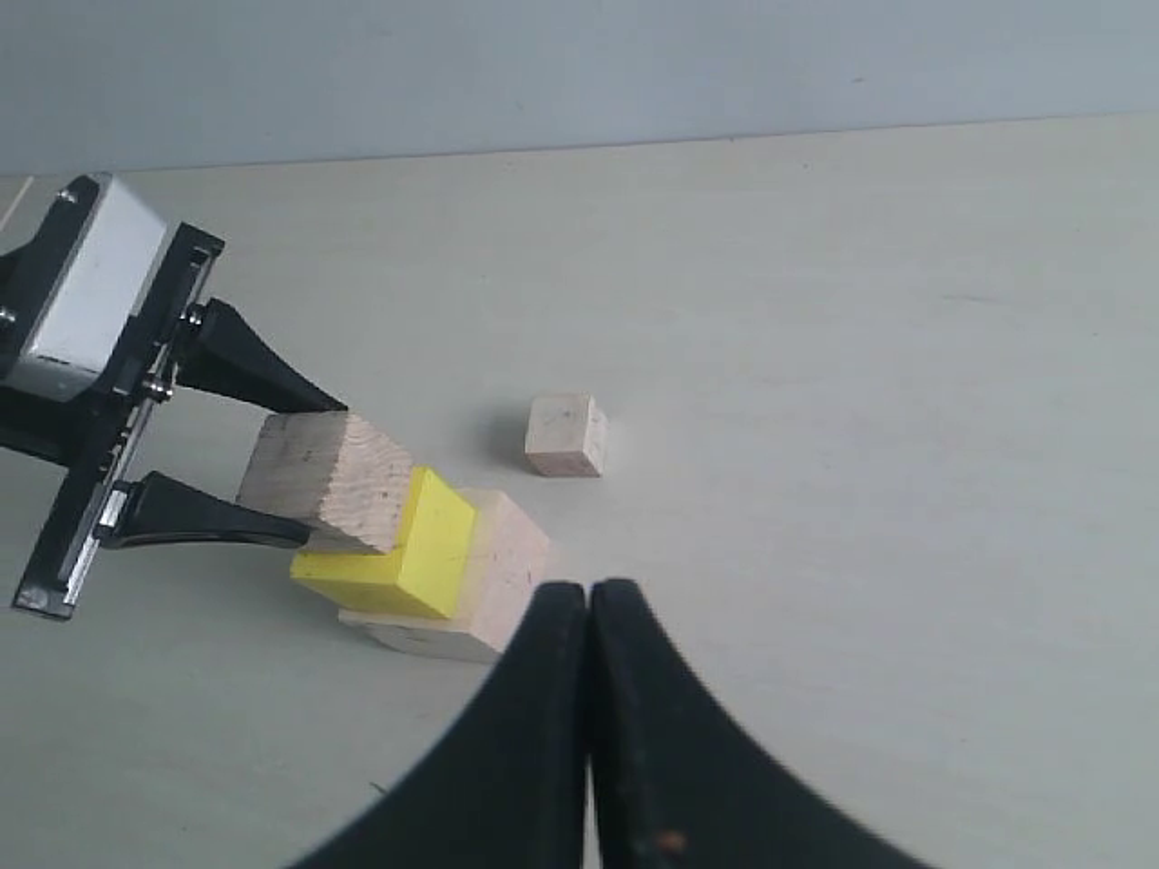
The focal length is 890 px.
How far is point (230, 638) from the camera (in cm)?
59.7
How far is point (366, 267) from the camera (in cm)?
73.0
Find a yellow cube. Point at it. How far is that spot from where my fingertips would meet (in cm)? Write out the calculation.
Where the fingertips would meet: pixel (588, 650), depth ≈ 12.0 cm
Yellow cube: pixel (411, 580), depth ≈ 42.0 cm
Ahead = object depth - fingertip depth = 42.0 - 12.0 = 30.0 cm
Right of the fingertips ≈ -7.9 cm
Down from the fingertips ≈ 5.1 cm
Total distance = √(ahead² + right² + down²) = √(30.0² + (-7.9)² + 5.1²) = 31.4 cm
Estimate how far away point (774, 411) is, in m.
0.545
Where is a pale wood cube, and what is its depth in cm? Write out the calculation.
Position in the image: (328, 471)
Edge pixels: (250, 461), (404, 499)
Size in the image = √((404 - 250)² + (499 - 461)²) = 159 px
Physical size ≈ 7.0 cm
Depth = focal length · physical size / size in the image = 890 · 7.0 / 159 = 39.2 cm
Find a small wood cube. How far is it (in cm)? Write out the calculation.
Position in the image: (565, 444)
Edge pixels: (566, 393), (566, 475)
Size in the image = 475 - 393 = 82 px
Physical size ≈ 5.1 cm
Depth = focal length · physical size / size in the image = 890 · 5.1 / 82 = 55.4 cm
